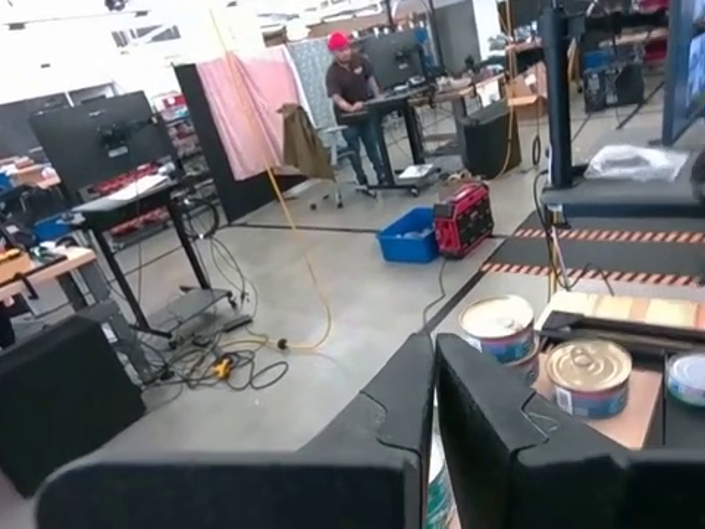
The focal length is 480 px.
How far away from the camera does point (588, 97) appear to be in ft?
18.110

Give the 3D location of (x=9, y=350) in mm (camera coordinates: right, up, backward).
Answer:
(-1596, -402, -2331)

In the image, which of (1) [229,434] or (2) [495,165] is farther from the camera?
(2) [495,165]

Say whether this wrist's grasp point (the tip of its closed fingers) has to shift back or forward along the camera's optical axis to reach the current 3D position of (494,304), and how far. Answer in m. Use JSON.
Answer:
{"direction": "forward", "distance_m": 0.467}

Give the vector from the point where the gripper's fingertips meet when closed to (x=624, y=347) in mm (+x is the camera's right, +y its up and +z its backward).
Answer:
(436, -119, -648)

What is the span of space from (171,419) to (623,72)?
18.690ft

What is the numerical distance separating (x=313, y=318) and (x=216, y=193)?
9.420 feet

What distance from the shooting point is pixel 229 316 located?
3.362m

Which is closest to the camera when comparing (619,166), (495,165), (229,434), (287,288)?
(619,166)

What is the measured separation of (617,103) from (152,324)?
5357mm

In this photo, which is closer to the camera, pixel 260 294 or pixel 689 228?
pixel 689 228

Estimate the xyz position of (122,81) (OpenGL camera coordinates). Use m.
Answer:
(-2.261, 1.809, -4.881)

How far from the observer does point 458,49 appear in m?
4.854

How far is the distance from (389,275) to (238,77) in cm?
280.3

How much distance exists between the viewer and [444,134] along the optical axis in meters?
5.253

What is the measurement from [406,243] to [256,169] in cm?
251.4

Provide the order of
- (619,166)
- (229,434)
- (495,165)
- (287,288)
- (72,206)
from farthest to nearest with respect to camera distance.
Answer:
(495,165) → (287,288) → (72,206) → (229,434) → (619,166)

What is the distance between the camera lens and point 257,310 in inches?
131.45

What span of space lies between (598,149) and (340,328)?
1934 mm

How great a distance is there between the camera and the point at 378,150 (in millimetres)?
4812

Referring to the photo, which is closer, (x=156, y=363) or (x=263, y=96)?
(x=156, y=363)

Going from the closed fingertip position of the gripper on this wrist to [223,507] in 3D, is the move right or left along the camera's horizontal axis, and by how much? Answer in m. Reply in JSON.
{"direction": "left", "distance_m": 0.029}

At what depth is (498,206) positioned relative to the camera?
384.7 centimetres

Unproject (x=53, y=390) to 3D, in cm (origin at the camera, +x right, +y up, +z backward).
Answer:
(-135.8, -57.4, -226.1)

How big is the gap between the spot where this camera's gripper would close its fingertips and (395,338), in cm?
251.3

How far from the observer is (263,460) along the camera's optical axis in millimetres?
34

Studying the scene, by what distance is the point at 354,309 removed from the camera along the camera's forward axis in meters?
2.998
